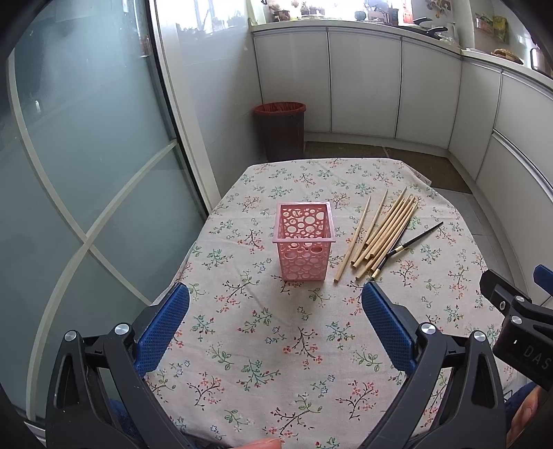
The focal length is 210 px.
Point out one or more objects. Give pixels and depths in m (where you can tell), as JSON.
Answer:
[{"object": "red liner", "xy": [280, 107]}, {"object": "floral tablecloth", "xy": [277, 345], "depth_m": 0.261}, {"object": "pink perforated holder", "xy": [304, 240], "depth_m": 0.259}, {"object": "black chopstick", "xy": [418, 237], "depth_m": 0.354}, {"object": "frosted glass door", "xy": [69, 155]}]

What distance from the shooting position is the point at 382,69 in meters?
0.799

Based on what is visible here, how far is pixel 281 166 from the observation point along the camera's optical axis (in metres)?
0.574

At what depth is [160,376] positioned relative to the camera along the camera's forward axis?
0.224 meters

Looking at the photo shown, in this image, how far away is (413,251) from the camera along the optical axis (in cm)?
33.7

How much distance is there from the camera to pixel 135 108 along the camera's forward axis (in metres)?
0.246

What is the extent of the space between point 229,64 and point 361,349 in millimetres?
992

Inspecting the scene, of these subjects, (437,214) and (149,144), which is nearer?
(149,144)

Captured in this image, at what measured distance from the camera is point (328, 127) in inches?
45.01

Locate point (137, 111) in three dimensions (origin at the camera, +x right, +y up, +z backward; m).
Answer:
(-0.224, 0.185, -0.252)

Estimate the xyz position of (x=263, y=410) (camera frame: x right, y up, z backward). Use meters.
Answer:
(-0.016, -0.232, -0.195)

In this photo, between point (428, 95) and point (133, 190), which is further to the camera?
point (428, 95)

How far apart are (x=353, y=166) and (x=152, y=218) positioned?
48.5 centimetres

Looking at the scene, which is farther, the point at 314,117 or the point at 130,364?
the point at 314,117

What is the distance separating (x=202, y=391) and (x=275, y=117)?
99.6cm

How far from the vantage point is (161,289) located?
0.344 metres

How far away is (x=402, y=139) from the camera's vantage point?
41.73 inches

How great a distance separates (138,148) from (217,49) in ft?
2.003
